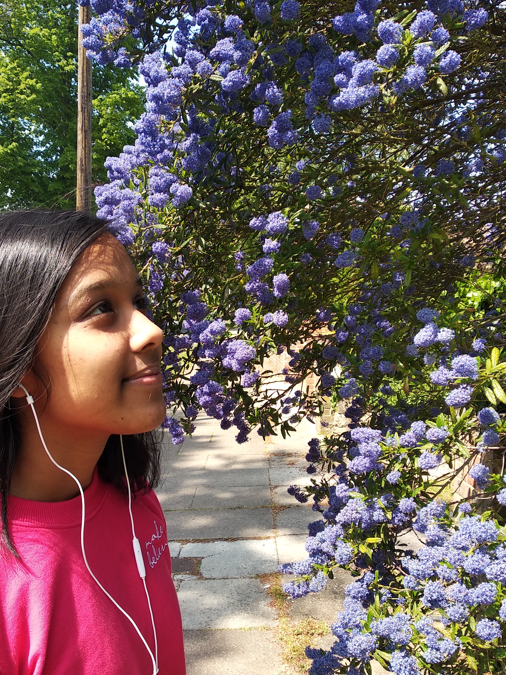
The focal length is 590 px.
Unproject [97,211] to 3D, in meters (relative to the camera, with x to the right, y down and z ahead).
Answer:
(-0.64, -0.52, 2.41)

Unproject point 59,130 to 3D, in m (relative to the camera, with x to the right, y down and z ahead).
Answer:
(-6.46, -6.90, 19.63)

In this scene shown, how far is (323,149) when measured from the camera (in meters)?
1.98

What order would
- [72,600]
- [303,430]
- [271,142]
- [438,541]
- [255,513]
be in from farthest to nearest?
[303,430], [255,513], [271,142], [438,541], [72,600]

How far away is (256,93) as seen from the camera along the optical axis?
5.93ft

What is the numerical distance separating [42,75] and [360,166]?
19.5 m

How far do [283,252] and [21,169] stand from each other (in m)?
19.9

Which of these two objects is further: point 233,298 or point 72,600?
point 233,298

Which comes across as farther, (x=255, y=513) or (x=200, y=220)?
(x=255, y=513)

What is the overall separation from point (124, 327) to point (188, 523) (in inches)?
179

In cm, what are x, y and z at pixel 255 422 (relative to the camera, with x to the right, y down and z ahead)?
(1, 31, 212)

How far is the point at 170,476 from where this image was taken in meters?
6.81

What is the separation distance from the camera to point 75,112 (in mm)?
19742

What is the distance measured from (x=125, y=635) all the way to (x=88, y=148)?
727 centimetres

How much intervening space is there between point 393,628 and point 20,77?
20.2 meters

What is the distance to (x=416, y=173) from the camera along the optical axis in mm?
1899

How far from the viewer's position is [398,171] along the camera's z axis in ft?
5.72

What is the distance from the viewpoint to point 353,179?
6.62 feet

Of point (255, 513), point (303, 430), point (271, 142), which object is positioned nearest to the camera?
point (271, 142)

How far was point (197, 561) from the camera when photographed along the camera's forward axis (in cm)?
458

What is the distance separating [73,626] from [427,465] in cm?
88

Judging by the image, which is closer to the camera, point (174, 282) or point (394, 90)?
point (394, 90)

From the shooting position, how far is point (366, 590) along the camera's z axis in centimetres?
151
